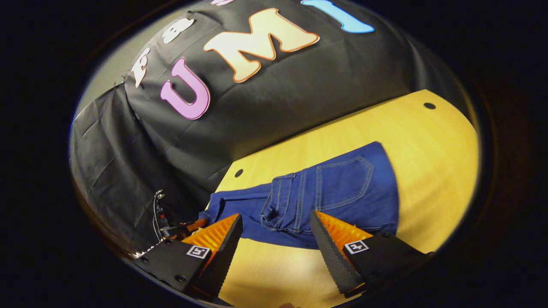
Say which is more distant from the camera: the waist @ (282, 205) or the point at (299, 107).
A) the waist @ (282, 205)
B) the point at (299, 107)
B

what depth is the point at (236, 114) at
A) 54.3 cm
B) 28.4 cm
A

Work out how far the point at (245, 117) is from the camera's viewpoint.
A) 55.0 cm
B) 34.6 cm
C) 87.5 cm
A

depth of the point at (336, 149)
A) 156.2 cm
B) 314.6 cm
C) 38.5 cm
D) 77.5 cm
C

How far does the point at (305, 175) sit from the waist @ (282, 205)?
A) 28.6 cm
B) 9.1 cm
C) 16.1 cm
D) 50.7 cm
B

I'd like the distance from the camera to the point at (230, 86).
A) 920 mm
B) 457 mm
B

